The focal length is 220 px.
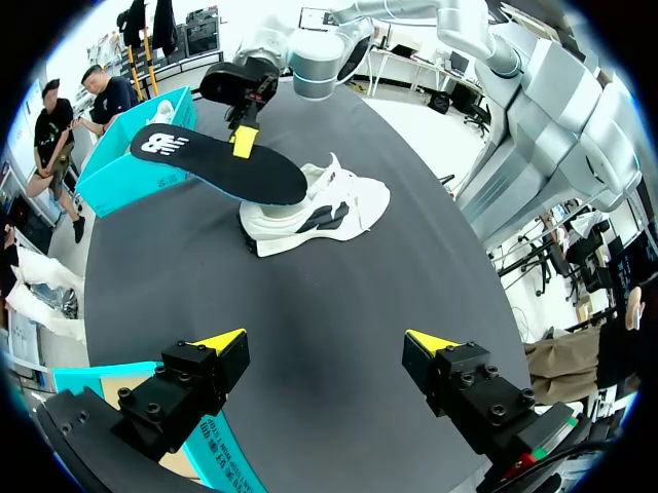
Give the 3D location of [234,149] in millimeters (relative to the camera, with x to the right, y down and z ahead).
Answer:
(-116, -128, 233)

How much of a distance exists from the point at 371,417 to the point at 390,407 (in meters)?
0.04

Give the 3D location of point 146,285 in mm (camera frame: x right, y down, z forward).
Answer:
(-342, 63, 302)

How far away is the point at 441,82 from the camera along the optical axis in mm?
2705

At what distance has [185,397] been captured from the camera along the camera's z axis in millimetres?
43

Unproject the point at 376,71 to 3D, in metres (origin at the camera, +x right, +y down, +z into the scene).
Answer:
(0.786, -2.864, 2.489)

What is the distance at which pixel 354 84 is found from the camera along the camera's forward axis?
2629 mm

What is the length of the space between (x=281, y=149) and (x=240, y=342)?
1.705 feet

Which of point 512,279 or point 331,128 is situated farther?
point 512,279

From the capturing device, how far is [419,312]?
36.0 cm

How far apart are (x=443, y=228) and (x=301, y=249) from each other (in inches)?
13.17

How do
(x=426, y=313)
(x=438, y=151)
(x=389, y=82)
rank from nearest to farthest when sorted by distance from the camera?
(x=426, y=313) → (x=438, y=151) → (x=389, y=82)

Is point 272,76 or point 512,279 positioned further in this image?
point 512,279

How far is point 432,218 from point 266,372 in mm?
468

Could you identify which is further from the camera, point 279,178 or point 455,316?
point 455,316

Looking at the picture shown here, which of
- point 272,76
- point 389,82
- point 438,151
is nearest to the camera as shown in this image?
point 272,76

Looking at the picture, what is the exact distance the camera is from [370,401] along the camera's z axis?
0.28 m

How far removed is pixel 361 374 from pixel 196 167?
366 millimetres

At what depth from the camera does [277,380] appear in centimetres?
28.0

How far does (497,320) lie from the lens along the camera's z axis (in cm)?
37.2

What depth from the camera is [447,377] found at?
0.210 feet

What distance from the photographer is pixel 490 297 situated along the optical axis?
1.304ft

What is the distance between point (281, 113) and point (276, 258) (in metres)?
0.52
